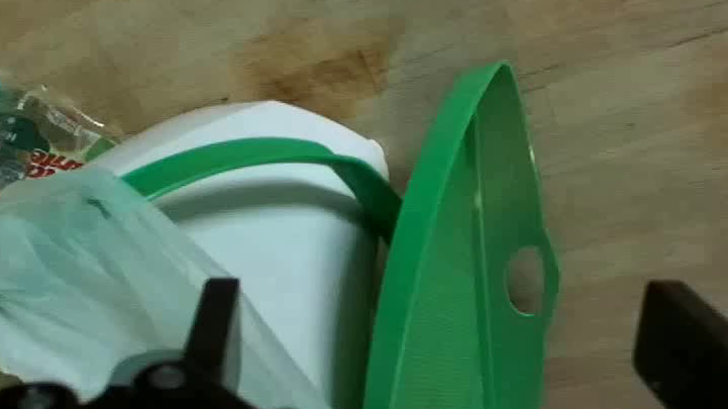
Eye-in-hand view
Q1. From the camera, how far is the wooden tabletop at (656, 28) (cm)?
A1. 33

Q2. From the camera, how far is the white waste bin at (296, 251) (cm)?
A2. 27

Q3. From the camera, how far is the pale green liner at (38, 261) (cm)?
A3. 19

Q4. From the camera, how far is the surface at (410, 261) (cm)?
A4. 22

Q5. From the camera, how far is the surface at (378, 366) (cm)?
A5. 20

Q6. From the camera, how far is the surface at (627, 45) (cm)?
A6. 34

